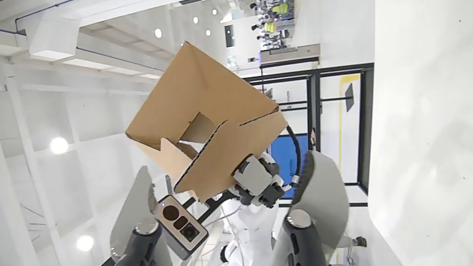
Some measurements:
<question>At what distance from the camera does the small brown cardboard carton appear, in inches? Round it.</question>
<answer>7 inches</answer>
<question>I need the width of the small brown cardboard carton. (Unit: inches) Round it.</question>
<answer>3 inches</answer>
